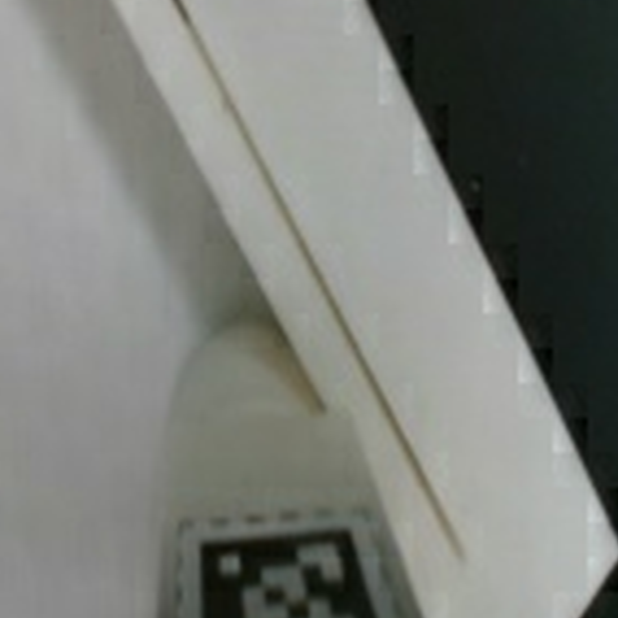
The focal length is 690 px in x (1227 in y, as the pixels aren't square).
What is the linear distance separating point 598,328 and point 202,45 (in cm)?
9.2

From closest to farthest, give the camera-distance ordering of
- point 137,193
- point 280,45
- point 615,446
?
point 280,45
point 137,193
point 615,446

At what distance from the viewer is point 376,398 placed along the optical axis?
0.378ft

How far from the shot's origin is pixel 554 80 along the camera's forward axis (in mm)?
140

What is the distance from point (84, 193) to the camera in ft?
0.42

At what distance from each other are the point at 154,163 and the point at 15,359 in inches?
1.39

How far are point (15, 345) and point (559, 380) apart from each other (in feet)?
0.37

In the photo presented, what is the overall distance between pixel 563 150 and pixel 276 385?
0.218 ft

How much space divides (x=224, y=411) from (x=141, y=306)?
3.6 centimetres

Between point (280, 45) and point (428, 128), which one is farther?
point (428, 128)

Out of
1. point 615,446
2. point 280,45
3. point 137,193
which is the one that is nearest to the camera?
point 280,45

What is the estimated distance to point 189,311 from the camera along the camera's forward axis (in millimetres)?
133

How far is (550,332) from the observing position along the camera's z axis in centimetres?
14.8

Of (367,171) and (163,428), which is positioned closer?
(367,171)

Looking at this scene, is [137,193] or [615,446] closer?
[137,193]

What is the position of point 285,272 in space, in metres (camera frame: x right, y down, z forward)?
(-0.004, -0.003, 0.110)

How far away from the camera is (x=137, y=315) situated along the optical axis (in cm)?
13.2

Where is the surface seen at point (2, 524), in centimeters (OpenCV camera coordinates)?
(-6.2, 2.5, 13.5)

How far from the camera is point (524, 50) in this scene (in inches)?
5.46

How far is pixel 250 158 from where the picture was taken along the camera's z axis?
0.11 metres

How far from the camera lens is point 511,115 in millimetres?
140

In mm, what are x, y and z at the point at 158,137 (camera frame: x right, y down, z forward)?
(-28, -18, 127)

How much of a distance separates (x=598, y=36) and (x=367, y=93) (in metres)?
0.06
